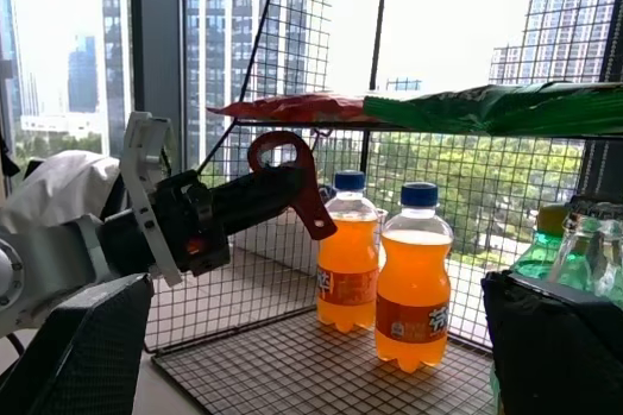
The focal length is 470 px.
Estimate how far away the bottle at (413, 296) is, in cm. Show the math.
True size ~ 14.8 cm
Opposite edges: (408, 371), (422, 183)
Size in the image = sqrt((422 - 408)**2 + (371 - 183)**2) = 189 px
Depth = focal length * true size / size in the image = 470 * 14.8 / 189 = 36.8 cm
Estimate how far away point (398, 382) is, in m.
0.368
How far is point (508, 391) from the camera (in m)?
0.086
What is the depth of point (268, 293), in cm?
54.3
